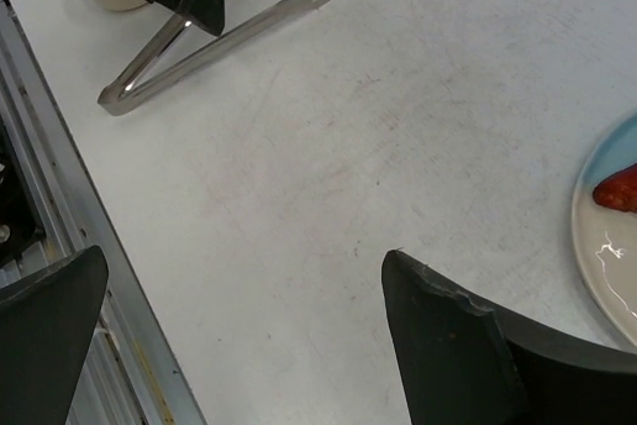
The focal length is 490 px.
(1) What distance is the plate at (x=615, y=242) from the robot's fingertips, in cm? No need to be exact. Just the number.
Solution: 28
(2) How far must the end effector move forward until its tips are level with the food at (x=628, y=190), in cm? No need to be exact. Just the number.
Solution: 11
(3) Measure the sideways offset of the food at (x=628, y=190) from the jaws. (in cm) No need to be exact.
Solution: 23 right
